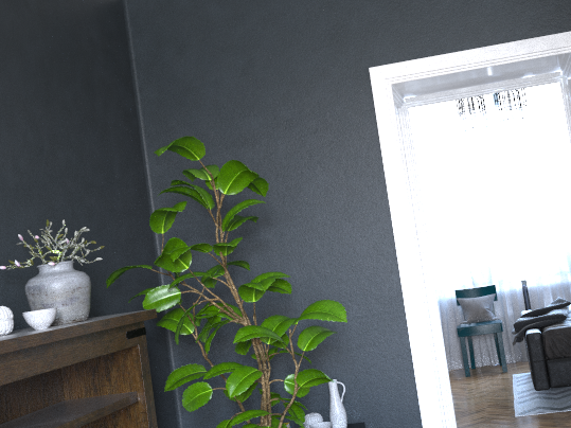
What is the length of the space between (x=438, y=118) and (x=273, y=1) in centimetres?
456

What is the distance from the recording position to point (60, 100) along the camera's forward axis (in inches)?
176

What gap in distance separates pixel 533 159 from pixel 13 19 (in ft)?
20.8

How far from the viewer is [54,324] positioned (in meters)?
3.54

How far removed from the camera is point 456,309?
9.44 meters

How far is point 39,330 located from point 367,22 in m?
2.70

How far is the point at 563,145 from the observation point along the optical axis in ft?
30.3

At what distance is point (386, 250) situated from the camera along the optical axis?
510 cm

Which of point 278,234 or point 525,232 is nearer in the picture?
point 278,234

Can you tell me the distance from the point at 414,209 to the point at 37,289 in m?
3.02

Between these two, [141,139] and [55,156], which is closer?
[55,156]

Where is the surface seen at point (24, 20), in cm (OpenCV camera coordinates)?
(-117, -87, 424)

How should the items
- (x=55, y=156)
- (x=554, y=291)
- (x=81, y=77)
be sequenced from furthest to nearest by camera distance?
(x=554, y=291), (x=81, y=77), (x=55, y=156)

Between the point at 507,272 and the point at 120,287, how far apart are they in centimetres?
545

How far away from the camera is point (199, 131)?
5360 mm

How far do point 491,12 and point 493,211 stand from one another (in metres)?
4.67

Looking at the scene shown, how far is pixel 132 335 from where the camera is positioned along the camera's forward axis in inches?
150

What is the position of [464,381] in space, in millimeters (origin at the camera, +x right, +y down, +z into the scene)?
(1636, 1532, 8563)

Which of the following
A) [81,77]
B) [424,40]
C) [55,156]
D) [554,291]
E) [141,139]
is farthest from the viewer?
[554,291]

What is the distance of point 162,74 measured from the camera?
5419mm

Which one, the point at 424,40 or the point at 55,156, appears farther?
the point at 424,40

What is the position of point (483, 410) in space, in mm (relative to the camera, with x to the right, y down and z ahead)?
(1479, 1466, 6998)

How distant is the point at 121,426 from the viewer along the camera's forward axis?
3937 millimetres
